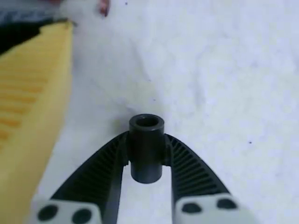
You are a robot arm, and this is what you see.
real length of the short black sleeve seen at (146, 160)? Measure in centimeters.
4.2
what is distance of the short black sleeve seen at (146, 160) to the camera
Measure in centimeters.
11.8
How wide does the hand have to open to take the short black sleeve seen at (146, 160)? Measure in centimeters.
2.1
